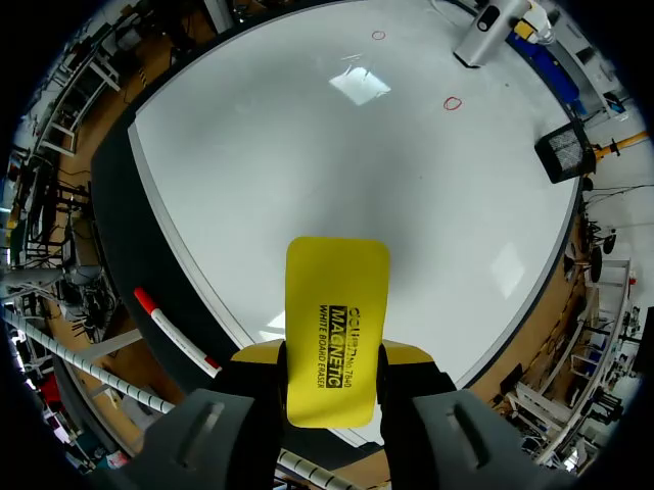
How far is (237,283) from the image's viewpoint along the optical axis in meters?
0.178

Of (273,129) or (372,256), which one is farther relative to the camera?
(273,129)

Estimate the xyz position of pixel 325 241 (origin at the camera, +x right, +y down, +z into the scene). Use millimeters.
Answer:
(-3, -4, 101)

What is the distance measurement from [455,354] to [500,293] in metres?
0.087

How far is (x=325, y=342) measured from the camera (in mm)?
96

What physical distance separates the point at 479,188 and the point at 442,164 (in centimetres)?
5.2

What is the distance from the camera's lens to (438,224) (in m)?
0.186

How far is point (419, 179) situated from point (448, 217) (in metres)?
0.047

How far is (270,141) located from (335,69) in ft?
0.412

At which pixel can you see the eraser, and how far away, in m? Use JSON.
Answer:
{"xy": [336, 316], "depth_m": 0.097}

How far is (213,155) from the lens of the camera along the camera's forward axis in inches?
7.12

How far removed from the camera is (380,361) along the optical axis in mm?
94

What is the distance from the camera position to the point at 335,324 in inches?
3.82

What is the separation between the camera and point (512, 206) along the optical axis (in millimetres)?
191

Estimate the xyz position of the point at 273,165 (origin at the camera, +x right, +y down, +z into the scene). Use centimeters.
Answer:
(-5.4, -7.7, 18.2)

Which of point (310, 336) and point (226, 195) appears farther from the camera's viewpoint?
point (226, 195)

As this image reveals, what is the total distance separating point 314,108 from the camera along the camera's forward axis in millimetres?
186
